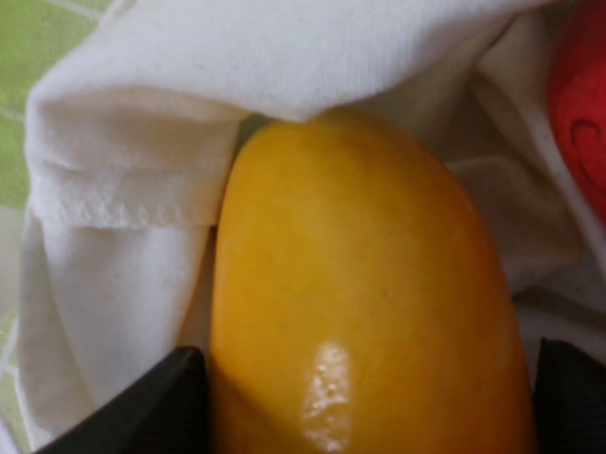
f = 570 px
Operator: distance camera the point at x=173, y=36
A) 0.093 meters
B) 0.369 meters
C) 0.047 meters
D) 0.186 meters
Robot: A
Operator: So how much further back is the point at x=558, y=293 than the point at x=117, y=424, then?
A) 0.059 meters
B) 0.028 meters
C) 0.013 meters
Robot: A
Operator: What is the distance between the camera and the point at x=573, y=106?
A) 0.061 meters
B) 0.101 meters
C) 0.022 meters
D) 0.036 meters
Robot: B
Operator: Give me the range from the camera to the point at x=574, y=335.
A) 0.290 meters
B) 0.032 meters
C) 0.067 meters
D) 0.140 meters
Robot: D
Operator: If I drew a straight line from the point at x=573, y=106 to the point at x=574, y=335, how long would it be?
A) 0.033 meters
B) 0.065 meters
Robot: B
Operator: Which object has the greater depth, the point at x=317, y=291 or the point at x=35, y=324?
A) the point at x=35, y=324
B) the point at x=317, y=291
Robot: A
Operator: Please estimate how far the point at x=173, y=36 lies from the point at x=558, y=293.
A) 0.109 meters
B) 0.060 meters
C) 0.033 meters
Robot: A
